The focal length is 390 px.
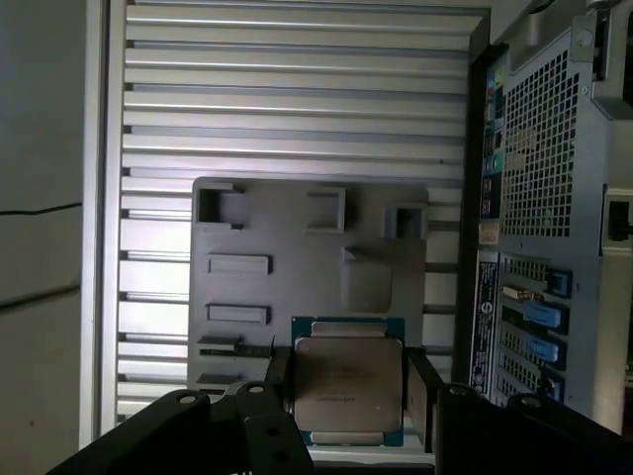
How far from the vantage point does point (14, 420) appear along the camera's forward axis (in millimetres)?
1238

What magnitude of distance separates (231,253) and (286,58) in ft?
0.616

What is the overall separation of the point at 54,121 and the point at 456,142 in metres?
1.281

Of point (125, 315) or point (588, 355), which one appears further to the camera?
point (125, 315)

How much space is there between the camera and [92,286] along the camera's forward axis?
14.59 inches

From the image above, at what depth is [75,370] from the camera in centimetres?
122.2

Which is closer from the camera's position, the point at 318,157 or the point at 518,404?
the point at 518,404

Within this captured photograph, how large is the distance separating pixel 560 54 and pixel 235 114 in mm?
259

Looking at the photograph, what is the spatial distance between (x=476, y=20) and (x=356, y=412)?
14.22 inches

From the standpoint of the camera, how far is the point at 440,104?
0.360 meters

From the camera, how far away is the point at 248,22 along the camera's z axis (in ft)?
1.184

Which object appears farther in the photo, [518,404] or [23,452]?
[23,452]

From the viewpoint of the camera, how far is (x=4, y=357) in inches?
48.27

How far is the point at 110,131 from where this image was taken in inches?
14.44

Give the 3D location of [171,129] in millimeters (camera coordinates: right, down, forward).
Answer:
(-137, -106, 366)

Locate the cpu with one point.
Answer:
(349,381)

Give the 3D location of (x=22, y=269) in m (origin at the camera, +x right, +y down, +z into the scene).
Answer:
(-0.925, 0.086, 1.212)

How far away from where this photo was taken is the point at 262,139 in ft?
1.197
